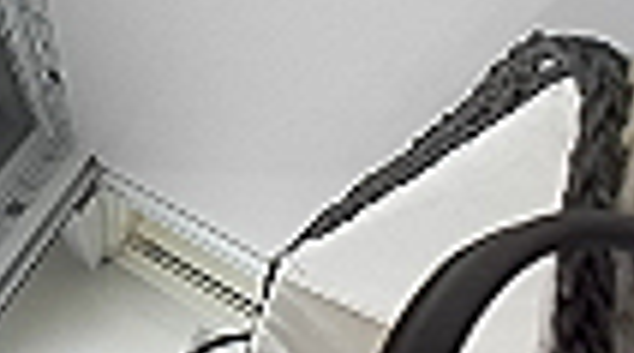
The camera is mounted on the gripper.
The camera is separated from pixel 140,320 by 3.07 meters.
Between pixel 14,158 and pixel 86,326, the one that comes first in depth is pixel 14,158.
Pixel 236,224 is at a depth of 1.59 meters.
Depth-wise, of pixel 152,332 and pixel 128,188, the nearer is pixel 128,188.
